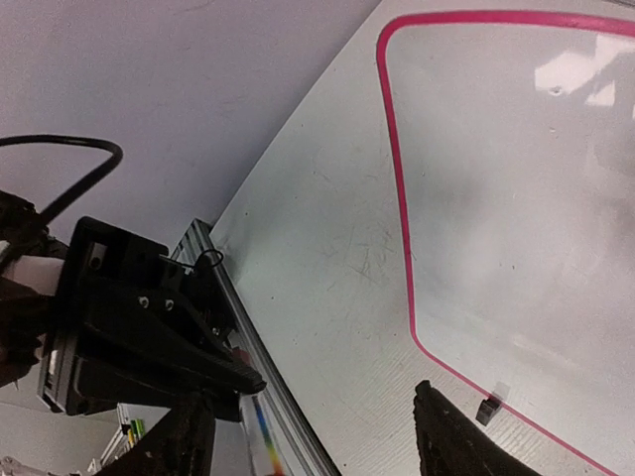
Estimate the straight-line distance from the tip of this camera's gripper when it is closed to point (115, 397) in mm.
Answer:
94

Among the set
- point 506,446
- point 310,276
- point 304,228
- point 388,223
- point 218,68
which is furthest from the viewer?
point 218,68

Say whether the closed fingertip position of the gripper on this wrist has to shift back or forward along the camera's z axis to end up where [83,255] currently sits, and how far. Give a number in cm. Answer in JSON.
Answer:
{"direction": "forward", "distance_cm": 4.4}

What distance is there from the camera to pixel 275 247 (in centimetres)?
55.3

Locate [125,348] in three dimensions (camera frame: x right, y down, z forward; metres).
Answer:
(-0.079, 0.046, 0.126)

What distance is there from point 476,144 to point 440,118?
2.3cm

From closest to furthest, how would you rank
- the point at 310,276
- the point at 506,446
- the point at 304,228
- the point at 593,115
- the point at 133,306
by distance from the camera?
1. the point at 593,115
2. the point at 133,306
3. the point at 506,446
4. the point at 310,276
5. the point at 304,228

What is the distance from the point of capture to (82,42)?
0.420 metres

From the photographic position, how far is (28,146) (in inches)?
18.01

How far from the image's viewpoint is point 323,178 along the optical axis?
20.73 inches

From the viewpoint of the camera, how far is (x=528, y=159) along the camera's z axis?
0.425 ft

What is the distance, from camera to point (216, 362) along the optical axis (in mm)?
133

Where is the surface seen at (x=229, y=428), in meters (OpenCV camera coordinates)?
(-0.127, 0.298, 0.472)

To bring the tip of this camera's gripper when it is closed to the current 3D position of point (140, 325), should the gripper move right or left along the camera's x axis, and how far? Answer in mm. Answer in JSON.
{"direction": "left", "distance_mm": 72}

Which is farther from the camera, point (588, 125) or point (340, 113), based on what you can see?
point (340, 113)

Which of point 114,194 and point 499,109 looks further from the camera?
point 114,194

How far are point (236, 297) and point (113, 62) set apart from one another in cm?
47.0

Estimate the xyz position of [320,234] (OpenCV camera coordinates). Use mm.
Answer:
(15, -7, 491)

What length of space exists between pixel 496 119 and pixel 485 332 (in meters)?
0.150

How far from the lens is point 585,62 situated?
0.277 feet

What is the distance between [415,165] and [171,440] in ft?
0.594

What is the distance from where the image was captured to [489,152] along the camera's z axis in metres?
0.145

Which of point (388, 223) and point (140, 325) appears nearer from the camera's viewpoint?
point (140, 325)

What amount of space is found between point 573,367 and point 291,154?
21.64 inches

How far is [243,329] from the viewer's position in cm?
52.2

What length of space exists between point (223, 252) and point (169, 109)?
0.296m

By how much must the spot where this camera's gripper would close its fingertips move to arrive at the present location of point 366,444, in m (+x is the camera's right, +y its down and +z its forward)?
(0.060, 0.177, 0.236)
